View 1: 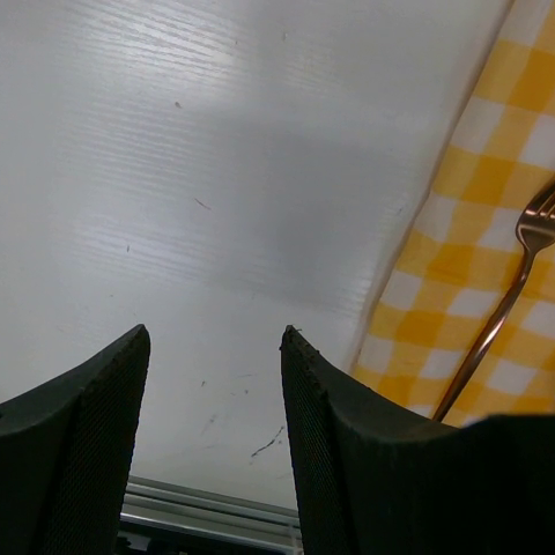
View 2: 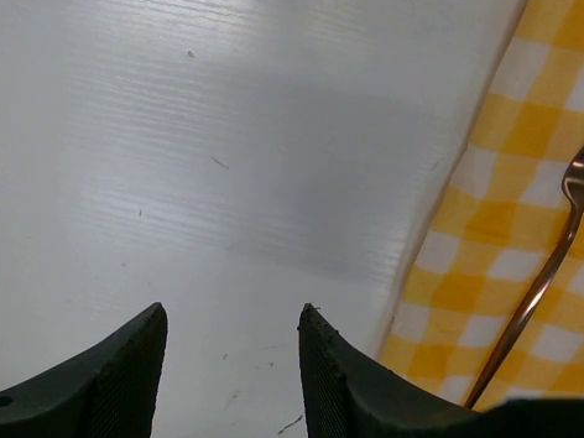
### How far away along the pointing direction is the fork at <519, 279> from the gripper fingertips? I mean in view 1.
9.4cm

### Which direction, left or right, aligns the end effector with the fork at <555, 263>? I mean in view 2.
right

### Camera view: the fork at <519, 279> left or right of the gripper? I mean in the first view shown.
right

